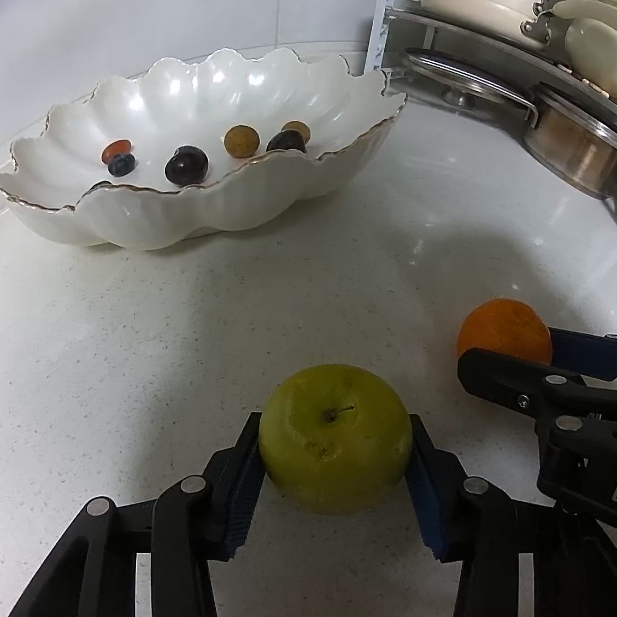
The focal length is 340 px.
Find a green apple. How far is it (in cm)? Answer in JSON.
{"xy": [333, 427], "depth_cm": 8.9}
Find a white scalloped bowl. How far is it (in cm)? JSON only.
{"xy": [242, 193], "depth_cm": 11.9}
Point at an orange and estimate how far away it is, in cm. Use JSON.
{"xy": [506, 326], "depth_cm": 12.3}
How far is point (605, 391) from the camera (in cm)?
6.9
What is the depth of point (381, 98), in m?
0.188
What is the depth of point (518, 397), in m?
0.097
